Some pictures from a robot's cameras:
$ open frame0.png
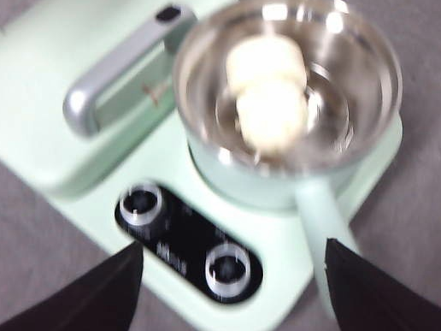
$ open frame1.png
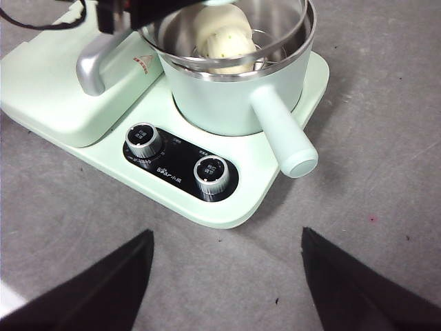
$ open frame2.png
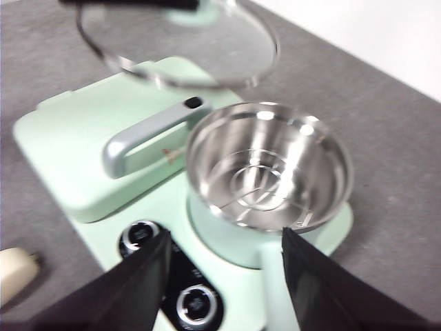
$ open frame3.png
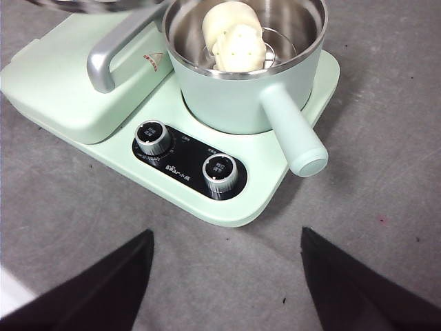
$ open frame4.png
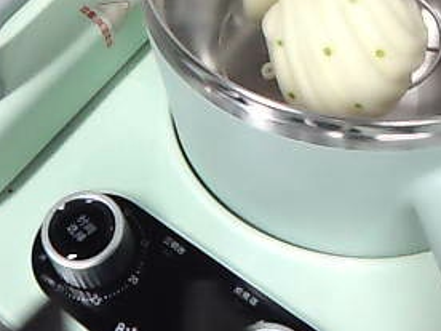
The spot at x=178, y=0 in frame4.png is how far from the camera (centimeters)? 26.3
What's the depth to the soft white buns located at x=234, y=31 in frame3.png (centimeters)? 30.4
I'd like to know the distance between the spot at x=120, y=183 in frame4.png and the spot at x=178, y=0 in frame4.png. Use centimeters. 8.4
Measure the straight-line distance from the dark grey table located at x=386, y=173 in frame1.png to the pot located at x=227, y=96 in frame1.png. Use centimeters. 21.2
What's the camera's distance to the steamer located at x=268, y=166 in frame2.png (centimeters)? 35.6
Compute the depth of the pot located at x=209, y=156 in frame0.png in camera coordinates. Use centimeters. 25.7
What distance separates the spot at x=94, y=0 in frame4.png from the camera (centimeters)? 31.0
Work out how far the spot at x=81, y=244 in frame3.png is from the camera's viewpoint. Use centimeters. 34.5
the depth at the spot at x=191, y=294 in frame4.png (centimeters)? 27.7
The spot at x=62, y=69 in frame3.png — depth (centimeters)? 36.1
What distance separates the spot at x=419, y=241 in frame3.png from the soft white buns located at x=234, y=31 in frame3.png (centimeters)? 28.0
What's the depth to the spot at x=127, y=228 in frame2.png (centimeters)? 30.9
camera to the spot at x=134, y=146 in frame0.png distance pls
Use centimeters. 34.3
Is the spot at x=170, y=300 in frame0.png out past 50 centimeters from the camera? No.
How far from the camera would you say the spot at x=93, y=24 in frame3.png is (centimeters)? 40.2
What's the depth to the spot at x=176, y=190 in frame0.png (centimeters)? 32.4
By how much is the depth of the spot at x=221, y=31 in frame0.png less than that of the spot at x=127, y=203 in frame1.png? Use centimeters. 7.5
